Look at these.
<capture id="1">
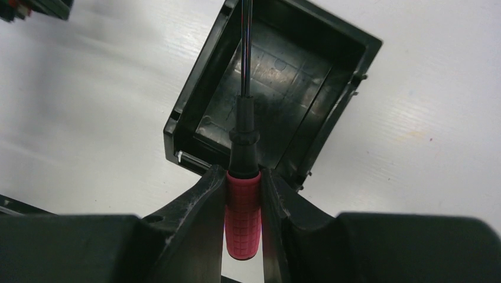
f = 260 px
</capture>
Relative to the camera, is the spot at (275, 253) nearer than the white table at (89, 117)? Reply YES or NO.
YES.
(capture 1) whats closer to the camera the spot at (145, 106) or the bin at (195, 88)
bin at (195, 88)
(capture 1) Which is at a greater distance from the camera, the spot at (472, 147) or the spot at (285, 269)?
spot at (472, 147)
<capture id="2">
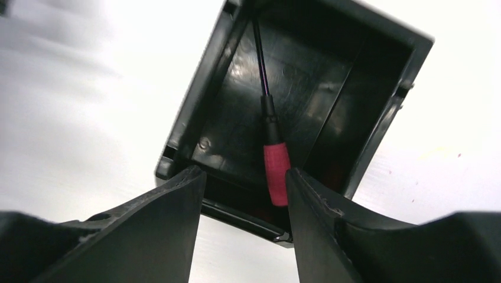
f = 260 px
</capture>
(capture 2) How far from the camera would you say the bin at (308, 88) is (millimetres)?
215
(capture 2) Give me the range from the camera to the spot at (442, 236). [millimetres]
36
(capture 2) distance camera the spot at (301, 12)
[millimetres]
161
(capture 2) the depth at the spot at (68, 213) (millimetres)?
233
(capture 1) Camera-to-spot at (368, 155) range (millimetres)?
275
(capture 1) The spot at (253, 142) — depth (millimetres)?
126
